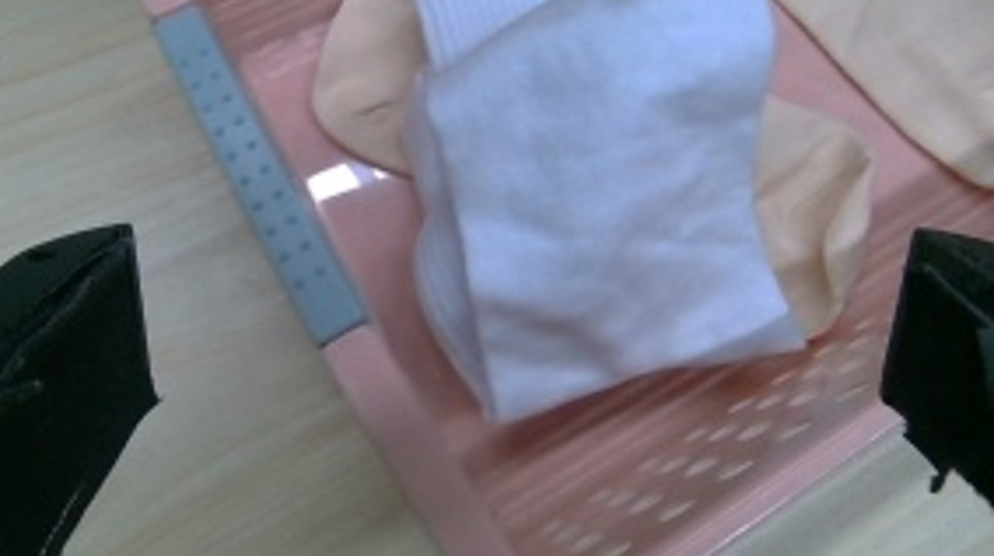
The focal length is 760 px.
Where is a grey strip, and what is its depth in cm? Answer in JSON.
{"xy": [264, 176], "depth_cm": 15.1}
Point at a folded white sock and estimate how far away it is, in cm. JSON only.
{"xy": [603, 197], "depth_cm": 18.4}
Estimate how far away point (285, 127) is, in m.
0.243
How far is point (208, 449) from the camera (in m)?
0.215
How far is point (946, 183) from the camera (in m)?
0.251
